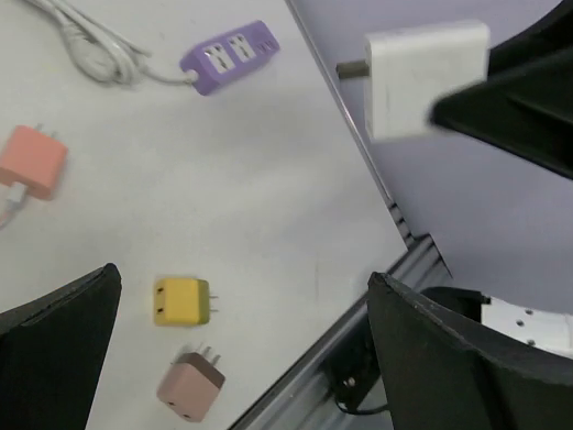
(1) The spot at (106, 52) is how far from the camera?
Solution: I'd say 39.6 centimeters.
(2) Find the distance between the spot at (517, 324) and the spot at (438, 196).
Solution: Somewhere around 34.3 centimeters.
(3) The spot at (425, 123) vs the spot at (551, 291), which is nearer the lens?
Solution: That would be the spot at (425, 123).
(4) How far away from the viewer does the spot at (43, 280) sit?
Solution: It's about 32.3 centimeters away.
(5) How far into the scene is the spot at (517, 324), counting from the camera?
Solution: I'd say 44.9 centimeters.
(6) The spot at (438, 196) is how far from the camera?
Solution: The depth is 75.9 centimeters.
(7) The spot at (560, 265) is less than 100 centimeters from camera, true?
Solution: yes
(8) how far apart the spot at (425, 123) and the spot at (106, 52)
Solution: Estimated: 31.0 centimeters.
